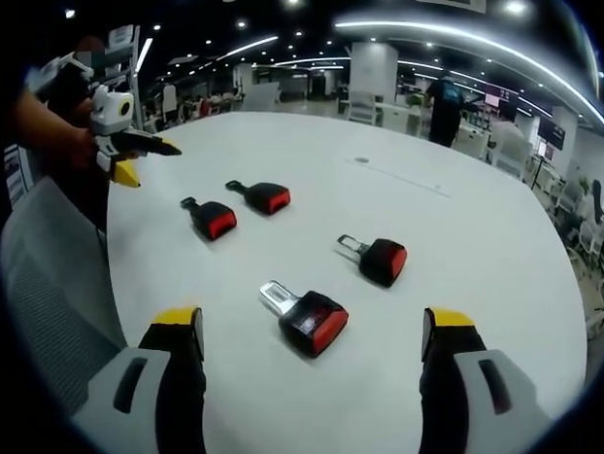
I need to know which is nearer the camera, the spot at [440, 306] or the spot at [301, 331]. Reply in plain English. -> From the camera's viewpoint, the closer of the spot at [440, 306] and the spot at [301, 331] is the spot at [301, 331].
I need to know which is nearer the camera, the spot at [344, 168] or the spot at [184, 313]. Reply in plain English. -> From the camera's viewpoint, the closer of the spot at [344, 168] and the spot at [184, 313] is the spot at [184, 313].
I need to know which is nearer the camera, the spot at [393, 306] or the spot at [158, 205]. Reply in plain English. -> From the camera's viewpoint, the closer of the spot at [393, 306] and the spot at [158, 205] is the spot at [393, 306].
Work out how far the spot at [306, 198] is from the camera's viewpoint. In millimeters, please. Reply in plain English. -> The z-distance from the camera to the spot at [306, 198] is 397 mm.
How far from the spot at [184, 313] is the spot at [440, 306] in millimeters? Reply in plain English. -> The actual distance between the spot at [440, 306] and the spot at [184, 313] is close to 263 mm.
